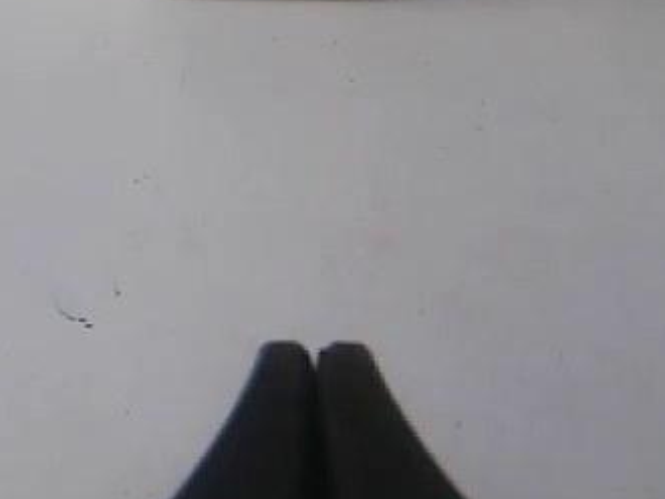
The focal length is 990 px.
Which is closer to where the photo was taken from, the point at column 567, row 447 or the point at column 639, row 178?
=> The point at column 567, row 447.
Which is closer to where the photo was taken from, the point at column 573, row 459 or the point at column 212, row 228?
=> The point at column 573, row 459.
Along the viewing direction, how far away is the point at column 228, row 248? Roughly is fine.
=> Approximately 35 cm.
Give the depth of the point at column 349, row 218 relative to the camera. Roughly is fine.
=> Approximately 37 cm.
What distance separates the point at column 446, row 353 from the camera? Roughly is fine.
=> Approximately 32 cm.
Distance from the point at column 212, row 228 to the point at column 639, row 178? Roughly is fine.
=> Approximately 17 cm.
